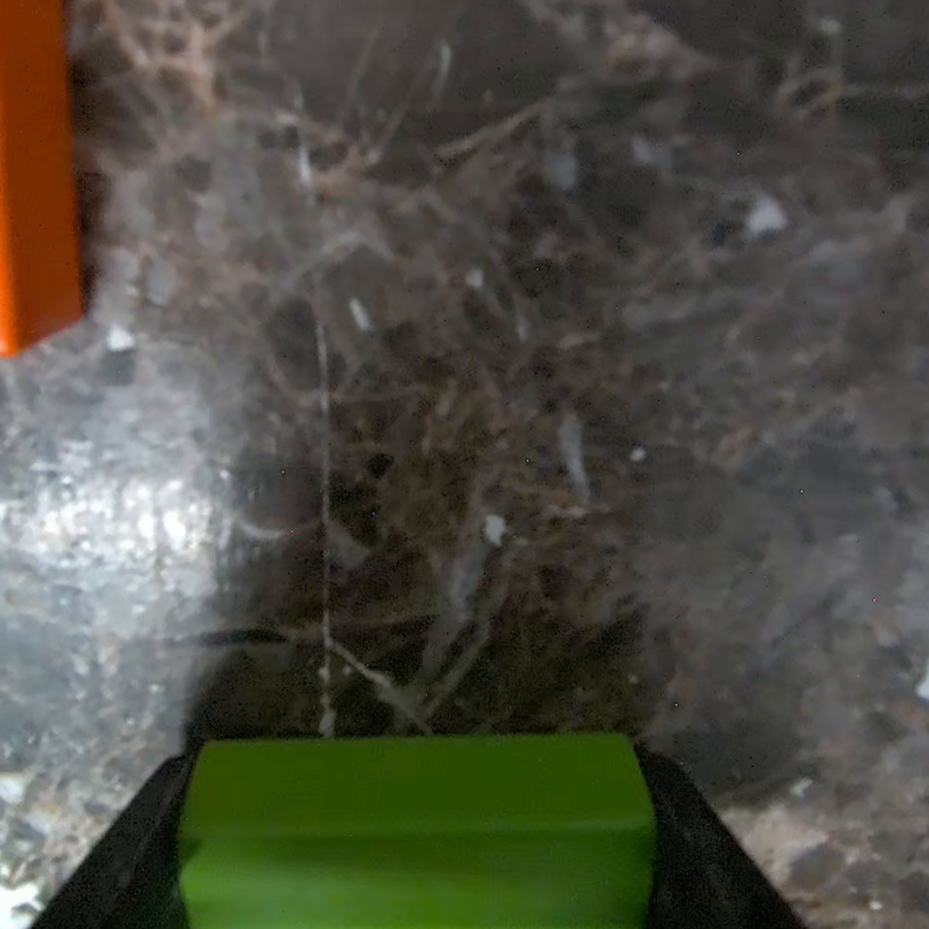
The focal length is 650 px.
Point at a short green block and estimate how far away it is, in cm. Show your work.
Pixel: (374, 856)
Opposite edges: (181, 857), (652, 857)
Size in pixels = 652 - 181 = 471 px
Actual size: about 5.7 cm
Depth = focal length * actual size / size in pixels = 650 * 5.7 / 471 = 7.9 cm
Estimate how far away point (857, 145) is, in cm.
6.6
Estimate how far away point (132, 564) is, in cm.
8.4
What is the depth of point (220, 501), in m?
0.081
